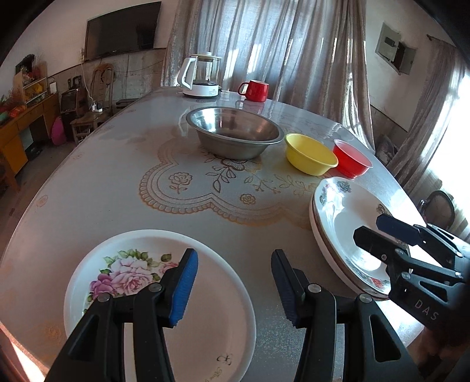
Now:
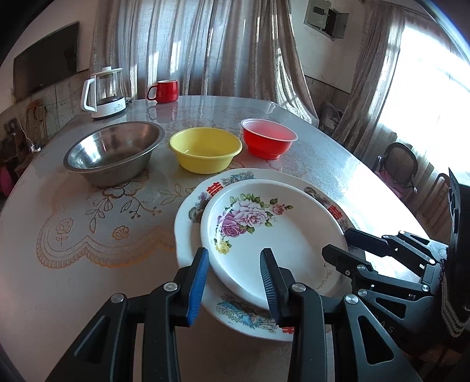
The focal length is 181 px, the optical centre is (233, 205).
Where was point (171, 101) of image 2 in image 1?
[259, 101]
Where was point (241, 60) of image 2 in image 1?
[315, 77]
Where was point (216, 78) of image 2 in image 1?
[289, 88]
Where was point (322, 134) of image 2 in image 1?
[383, 166]
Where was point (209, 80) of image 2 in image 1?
[282, 88]
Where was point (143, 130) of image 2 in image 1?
[261, 123]
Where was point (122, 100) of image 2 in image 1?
[217, 87]
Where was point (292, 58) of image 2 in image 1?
[361, 85]
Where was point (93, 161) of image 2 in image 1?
[210, 132]
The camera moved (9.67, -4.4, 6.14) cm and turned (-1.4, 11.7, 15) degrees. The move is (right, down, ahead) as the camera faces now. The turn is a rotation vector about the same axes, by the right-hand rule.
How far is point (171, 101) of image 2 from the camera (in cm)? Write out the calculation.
Same point in image 1: (259, 101)
Lens distortion: too large to triangulate
Estimated depth ≈ 57.3 cm
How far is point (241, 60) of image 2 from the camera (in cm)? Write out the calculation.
Same point in image 1: (315, 77)
Lens distortion: too large to triangulate
Estimated depth ≈ 132.5 cm
